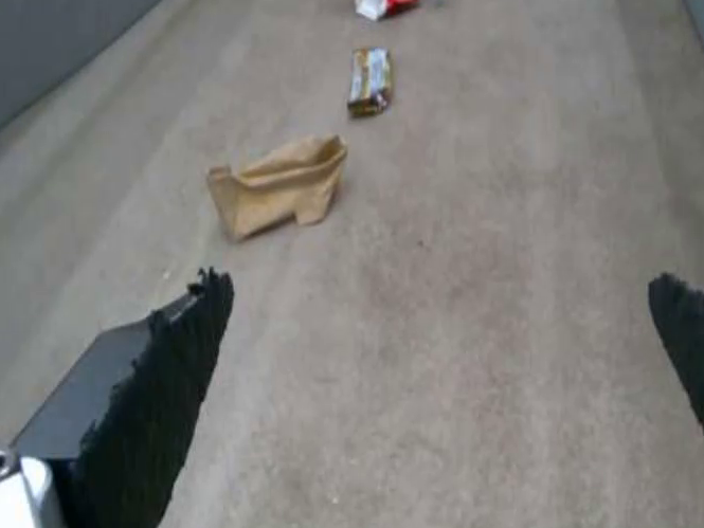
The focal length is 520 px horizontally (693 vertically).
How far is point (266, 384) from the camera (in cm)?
54.7
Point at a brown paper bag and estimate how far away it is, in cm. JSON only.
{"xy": [292, 182], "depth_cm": 69.5}
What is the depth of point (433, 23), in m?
1.016
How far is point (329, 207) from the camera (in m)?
0.713
